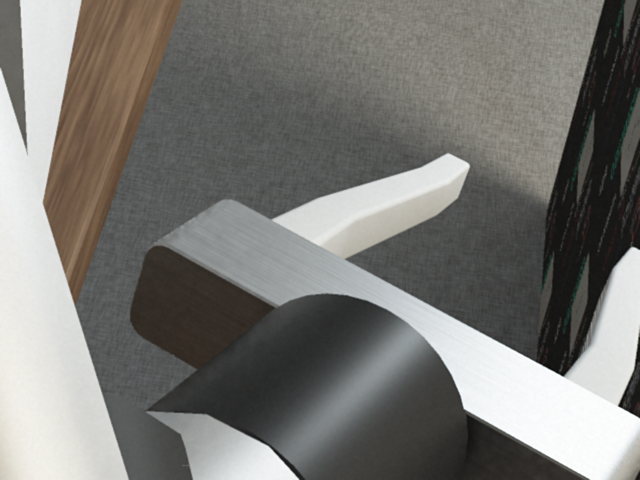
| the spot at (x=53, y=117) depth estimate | 0.728 m. |
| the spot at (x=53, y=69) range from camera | 0.714 m. |
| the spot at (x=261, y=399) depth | 0.354 m. |
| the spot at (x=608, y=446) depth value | 0.409 m. |
